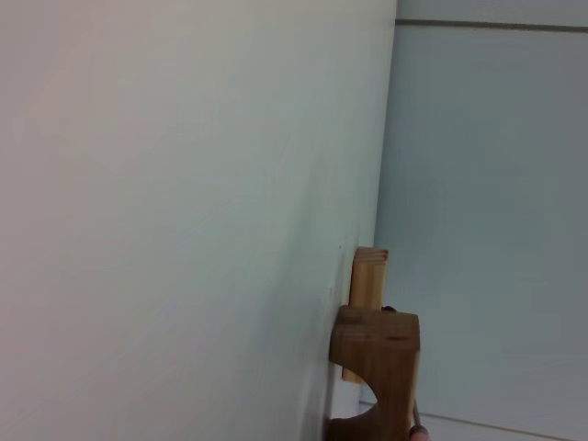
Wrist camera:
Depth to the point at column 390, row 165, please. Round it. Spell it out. forty-nine centimetres
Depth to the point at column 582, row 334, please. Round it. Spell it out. fifty-one centimetres
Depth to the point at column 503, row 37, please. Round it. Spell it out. forty-three centimetres
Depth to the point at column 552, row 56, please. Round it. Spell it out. forty-three centimetres
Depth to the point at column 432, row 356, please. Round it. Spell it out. fifty-six centimetres
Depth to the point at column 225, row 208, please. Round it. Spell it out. seven centimetres
